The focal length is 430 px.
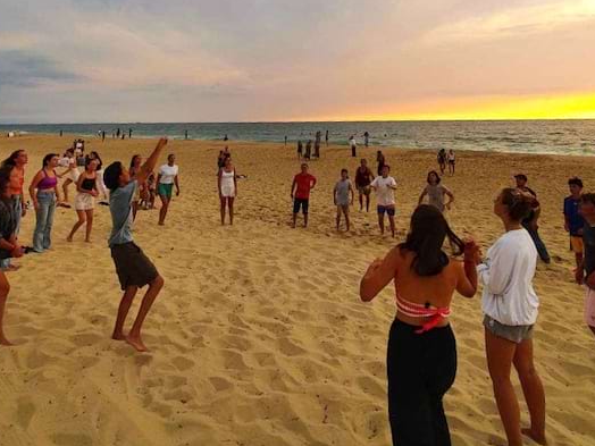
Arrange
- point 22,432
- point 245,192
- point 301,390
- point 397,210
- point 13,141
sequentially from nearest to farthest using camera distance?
point 22,432 < point 301,390 < point 397,210 < point 245,192 < point 13,141

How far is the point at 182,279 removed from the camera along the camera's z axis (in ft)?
21.0

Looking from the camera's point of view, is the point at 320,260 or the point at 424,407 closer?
the point at 424,407

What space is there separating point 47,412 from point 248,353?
5.75 ft

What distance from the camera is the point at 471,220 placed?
1209cm

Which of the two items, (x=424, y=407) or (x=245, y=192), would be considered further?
(x=245, y=192)

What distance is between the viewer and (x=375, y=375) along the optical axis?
13.1ft

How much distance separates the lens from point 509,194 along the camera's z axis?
290cm

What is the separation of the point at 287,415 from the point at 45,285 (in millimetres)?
4328

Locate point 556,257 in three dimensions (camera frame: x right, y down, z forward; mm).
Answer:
(5203, 679, 8661)

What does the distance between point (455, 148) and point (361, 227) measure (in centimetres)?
3725

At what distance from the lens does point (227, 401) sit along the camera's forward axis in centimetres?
349

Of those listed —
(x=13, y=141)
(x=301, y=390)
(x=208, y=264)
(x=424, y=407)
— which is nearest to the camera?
(x=424, y=407)

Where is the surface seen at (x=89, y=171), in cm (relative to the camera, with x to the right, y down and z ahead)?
(-410, -101, 832)

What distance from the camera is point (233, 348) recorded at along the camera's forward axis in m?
4.36

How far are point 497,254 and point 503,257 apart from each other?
0.04m

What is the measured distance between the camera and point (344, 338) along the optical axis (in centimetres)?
471

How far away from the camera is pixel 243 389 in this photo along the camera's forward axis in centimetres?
366

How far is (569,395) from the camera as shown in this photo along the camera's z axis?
12.8ft

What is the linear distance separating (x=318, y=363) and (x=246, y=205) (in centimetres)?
1000

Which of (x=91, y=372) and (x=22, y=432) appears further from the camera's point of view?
(x=91, y=372)

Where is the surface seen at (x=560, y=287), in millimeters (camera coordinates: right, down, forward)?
(4202, 1031, 6917)

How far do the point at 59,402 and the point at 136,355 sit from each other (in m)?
0.84
